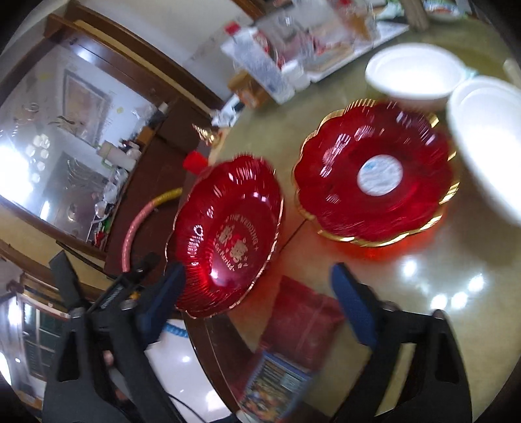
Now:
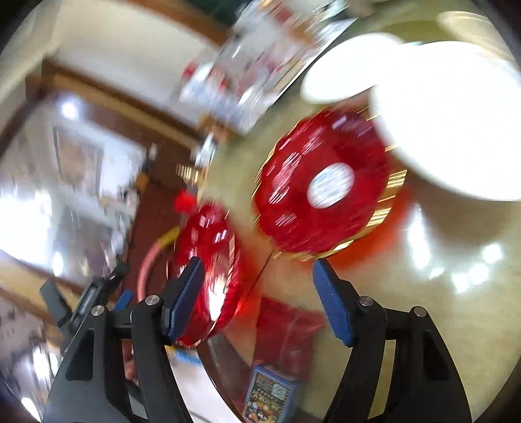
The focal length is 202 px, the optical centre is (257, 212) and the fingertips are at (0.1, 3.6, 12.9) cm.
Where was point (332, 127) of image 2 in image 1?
[396, 119]
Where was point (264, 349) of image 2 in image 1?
[277, 335]
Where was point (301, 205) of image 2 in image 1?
[344, 188]
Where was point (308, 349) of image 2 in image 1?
[328, 341]
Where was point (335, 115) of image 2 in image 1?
[397, 108]
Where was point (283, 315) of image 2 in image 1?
[307, 300]
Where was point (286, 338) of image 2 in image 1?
[308, 327]
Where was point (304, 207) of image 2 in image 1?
[348, 191]
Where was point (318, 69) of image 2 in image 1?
[380, 61]
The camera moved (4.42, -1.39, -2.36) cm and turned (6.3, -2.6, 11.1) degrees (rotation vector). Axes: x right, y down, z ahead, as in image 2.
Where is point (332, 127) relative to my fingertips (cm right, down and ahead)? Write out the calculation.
Same point in image 1: (396, 119)
Lens distortion: too large to triangulate
Depth by eye: about 18.1 cm
Right of the camera: about 7.6 cm
Down from the camera: about -8.6 cm
Offset = (right, down, depth) - fingertips = (7.6, -8.6, 18.1) - (0.1, 3.6, 12.9) = (7.5, -12.2, 5.2) cm
Between the fingers? no
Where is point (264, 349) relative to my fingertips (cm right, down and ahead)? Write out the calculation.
Same point in image 1: (277, 335)
Lens distortion: too large to triangulate
Depth by eye: about 17.5 cm
Right of the camera: about 0.7 cm
Down from the camera: about 14.3 cm
Offset = (right, down, depth) - fingertips = (0.7, 14.3, 17.5) - (0.1, 3.6, 12.9) = (0.6, 10.7, 4.6) cm
Between the fingers? no
